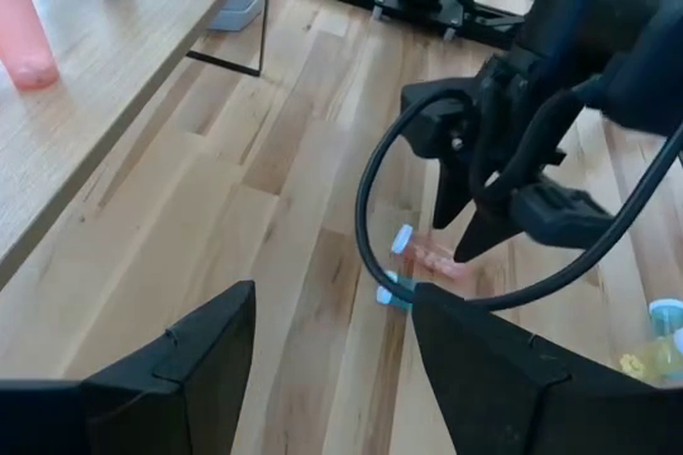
> If the gripper ignored the item closer to the image's top edge, which of the yellow bottle at (x=674, y=353) or the white cap at (x=405, y=234) would it pick?
The yellow bottle.
> If this photo were flipped left to right, would the pink bottle at (x=12, y=23) appear to the right or left of the yellow bottle at (x=674, y=353)?
Right.
> If the arm jogs its gripper a bit to the right in the camera image, does that move it away from or toward the white cap at (x=405, y=234)?
Toward.
> Which way would you flick the yellow bottle at (x=674, y=353), right or left from the camera's view, to shrink its gap to the pink bottle at (x=12, y=23)?
Left.
> If the yellow bottle at (x=674, y=353) were perfectly sharp in this shot, would any blur on the pink bottle at (x=12, y=23) come from it being behind the focus or in front of the focus?
In front of the focus.
> With y measured upward from the image's bottom edge, is the y of the pink bottle at (x=12, y=23) greater than the y of the white cap at (x=405, y=234)?
Yes.
